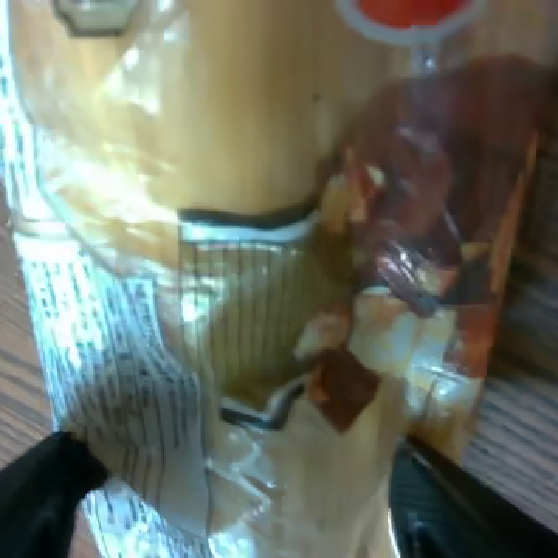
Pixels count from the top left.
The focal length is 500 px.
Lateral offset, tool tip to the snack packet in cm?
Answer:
0.4 to the right
